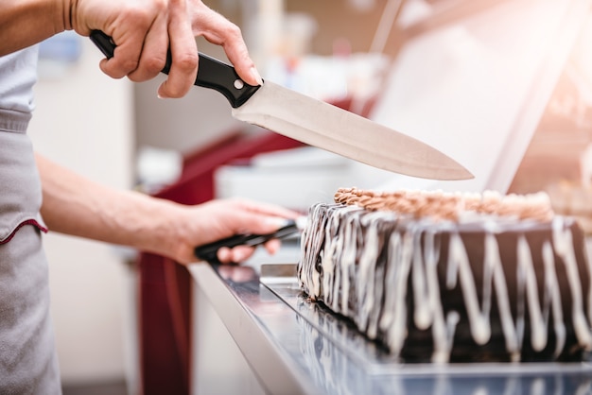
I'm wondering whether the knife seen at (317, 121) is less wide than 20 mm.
No

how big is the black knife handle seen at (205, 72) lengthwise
140 mm

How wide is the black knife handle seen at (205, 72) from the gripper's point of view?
24 mm

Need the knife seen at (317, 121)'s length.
327 mm

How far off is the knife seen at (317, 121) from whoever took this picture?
866 mm

